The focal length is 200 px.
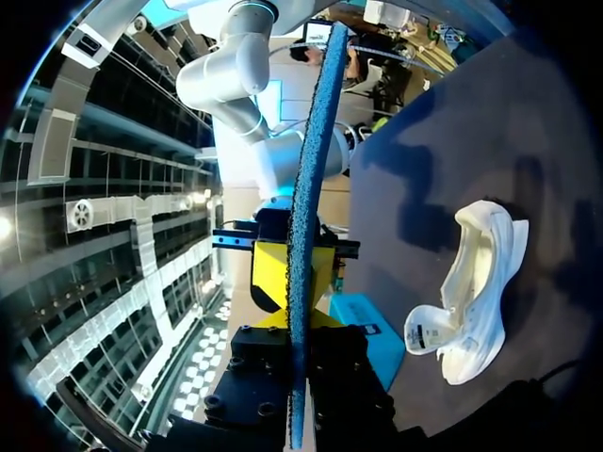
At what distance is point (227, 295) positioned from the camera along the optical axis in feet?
21.90

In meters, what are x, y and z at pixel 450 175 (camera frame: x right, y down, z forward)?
(0.300, -0.110, 0.302)

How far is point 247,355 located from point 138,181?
5.09 m

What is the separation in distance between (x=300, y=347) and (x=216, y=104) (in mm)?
444

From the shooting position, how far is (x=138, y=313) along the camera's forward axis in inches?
117.19

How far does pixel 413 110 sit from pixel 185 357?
241.70 inches

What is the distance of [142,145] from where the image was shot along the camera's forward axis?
3.29 metres

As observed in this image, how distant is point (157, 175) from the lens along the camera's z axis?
4004 millimetres

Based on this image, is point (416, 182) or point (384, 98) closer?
point (416, 182)

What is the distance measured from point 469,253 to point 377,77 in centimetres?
184.9

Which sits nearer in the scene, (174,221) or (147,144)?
(147,144)

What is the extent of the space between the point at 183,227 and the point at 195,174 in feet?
5.83

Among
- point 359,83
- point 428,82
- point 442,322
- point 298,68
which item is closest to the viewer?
point 442,322

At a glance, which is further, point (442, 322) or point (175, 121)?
point (175, 121)

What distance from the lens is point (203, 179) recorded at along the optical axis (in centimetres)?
611.4

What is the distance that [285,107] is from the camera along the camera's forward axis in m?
1.71

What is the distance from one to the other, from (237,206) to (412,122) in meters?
2.28

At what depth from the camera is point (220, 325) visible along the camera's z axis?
5526 millimetres

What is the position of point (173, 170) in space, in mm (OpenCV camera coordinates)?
(-3535, -1681, 4619)

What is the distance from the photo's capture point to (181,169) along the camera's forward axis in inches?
194.52

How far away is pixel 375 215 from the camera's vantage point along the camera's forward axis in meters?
0.69

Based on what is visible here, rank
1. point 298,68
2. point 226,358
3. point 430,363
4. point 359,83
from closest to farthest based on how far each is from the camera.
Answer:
point 430,363 → point 359,83 → point 298,68 → point 226,358

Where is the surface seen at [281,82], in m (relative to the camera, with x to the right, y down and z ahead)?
(-0.160, -1.278, 1.367)
